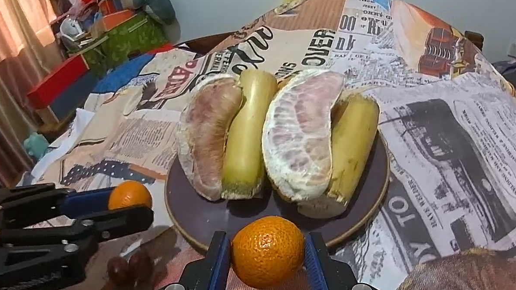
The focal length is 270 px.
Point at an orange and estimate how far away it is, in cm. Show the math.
Pixel: (269, 247)
Opposite edges: (235, 273), (299, 230)
Apparent span = √((299 - 235)² + (273 - 230)²) = 77 px
Physical span ≈ 3.6 cm
Distance from the camera = focal length · physical span / apparent span = 270 · 3.6 / 77 = 12.6 cm
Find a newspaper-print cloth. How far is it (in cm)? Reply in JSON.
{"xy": [481, 225], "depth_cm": 15.8}
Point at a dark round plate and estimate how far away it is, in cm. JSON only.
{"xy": [196, 217], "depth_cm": 20.8}
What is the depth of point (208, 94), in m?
0.20
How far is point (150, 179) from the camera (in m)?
0.26
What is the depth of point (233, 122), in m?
0.21
